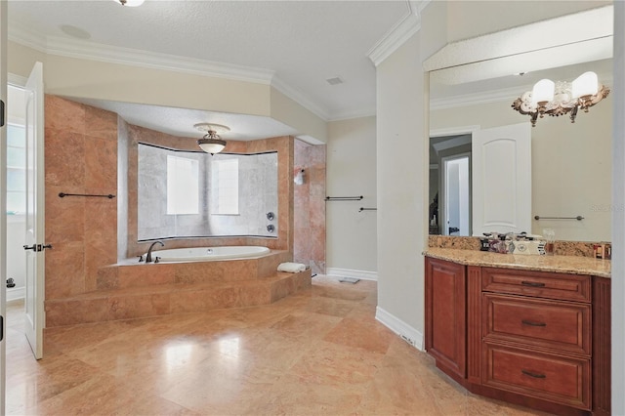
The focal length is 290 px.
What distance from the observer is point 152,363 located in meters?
2.16

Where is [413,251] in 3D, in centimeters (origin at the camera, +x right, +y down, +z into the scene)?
(89, 38, 254)

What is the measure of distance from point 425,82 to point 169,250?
3.99 m

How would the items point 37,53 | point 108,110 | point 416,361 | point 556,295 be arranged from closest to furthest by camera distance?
point 556,295 → point 416,361 → point 37,53 → point 108,110

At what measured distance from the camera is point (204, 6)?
2359 millimetres

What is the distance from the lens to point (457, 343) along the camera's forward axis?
6.25 feet

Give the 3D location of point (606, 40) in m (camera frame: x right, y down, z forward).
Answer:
(1.93, -1.10, 1.88)

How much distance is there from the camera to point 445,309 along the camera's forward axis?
2.03m

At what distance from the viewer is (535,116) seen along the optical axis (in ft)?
7.04

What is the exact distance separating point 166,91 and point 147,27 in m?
0.69

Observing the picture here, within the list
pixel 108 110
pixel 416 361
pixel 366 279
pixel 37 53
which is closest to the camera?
pixel 416 361

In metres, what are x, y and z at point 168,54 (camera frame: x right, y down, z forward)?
(-1.56, -1.66, 3.11)

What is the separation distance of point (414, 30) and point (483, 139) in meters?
1.12

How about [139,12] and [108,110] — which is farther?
[108,110]

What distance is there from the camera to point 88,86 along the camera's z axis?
2.95 meters

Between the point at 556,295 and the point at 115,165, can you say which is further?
the point at 115,165

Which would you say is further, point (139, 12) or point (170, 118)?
point (170, 118)

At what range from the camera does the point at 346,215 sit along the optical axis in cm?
501

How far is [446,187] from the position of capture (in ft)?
8.01

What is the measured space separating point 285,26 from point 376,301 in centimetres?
322

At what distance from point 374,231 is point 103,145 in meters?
3.90

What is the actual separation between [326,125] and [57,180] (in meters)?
3.81

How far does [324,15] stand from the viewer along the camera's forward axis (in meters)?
2.48
